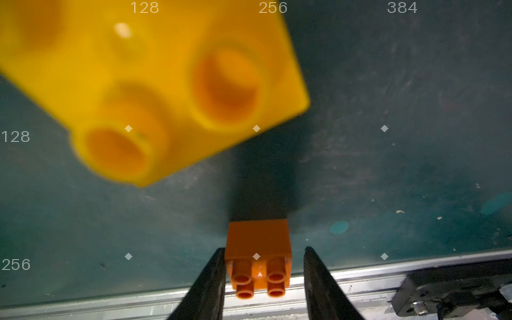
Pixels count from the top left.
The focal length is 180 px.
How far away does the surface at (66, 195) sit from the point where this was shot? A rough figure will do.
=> approx. 8 cm
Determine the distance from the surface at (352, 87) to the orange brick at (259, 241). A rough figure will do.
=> approx. 7 cm
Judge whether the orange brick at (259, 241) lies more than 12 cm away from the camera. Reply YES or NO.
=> NO
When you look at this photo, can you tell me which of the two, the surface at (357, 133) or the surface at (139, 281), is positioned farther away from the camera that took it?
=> the surface at (139, 281)
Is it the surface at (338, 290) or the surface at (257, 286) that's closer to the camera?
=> the surface at (338, 290)
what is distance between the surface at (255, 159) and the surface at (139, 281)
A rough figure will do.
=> approx. 13 cm
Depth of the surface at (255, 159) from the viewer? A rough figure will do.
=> approx. 8 cm
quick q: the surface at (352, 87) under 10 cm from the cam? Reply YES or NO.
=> YES
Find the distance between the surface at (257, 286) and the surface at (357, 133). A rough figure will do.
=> approx. 8 cm
